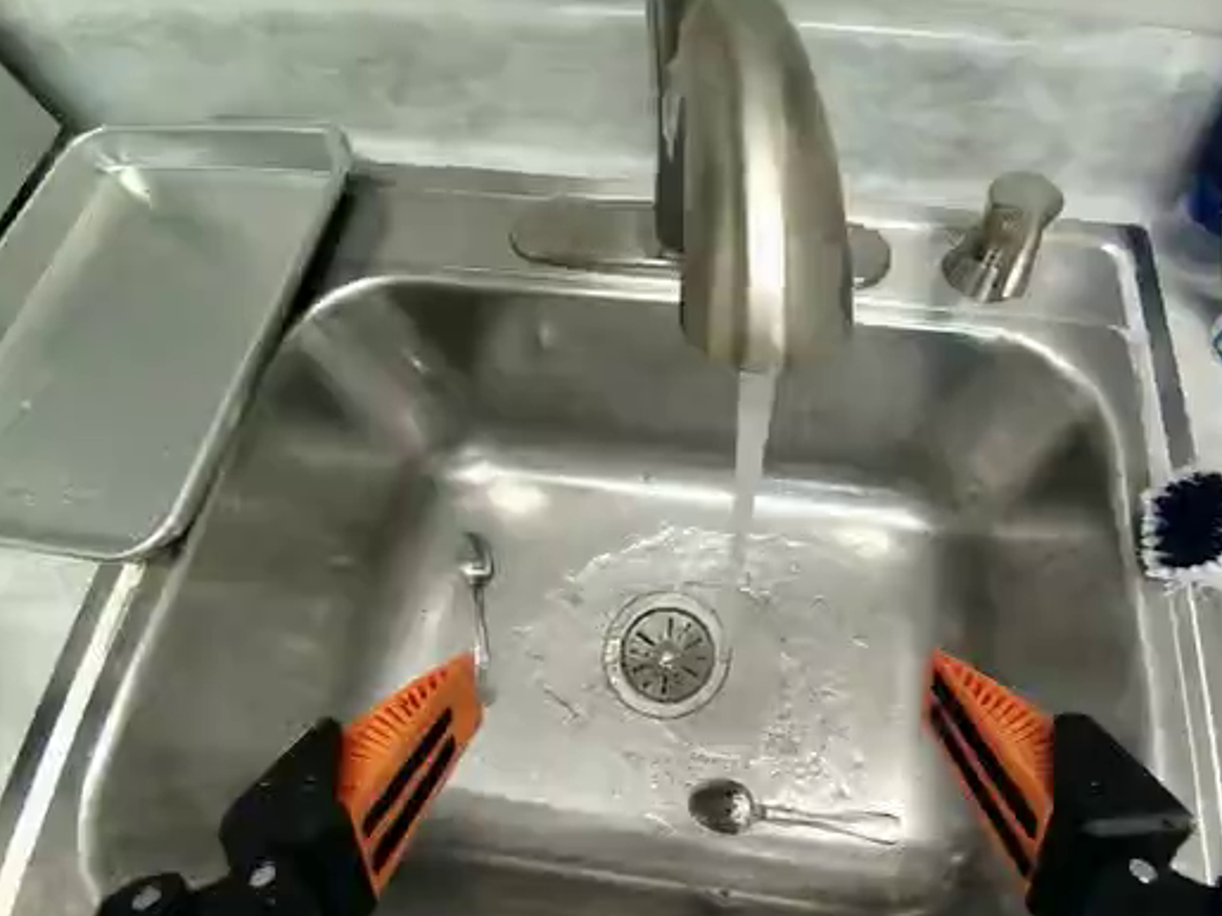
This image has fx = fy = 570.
dist the soap pump seen at 1007,238 to the metal tray seen at 117,340 = 23 inches.
less depth (the soap pump seen at 1007,238 vs the faucet seen at 762,181) = The faucet.
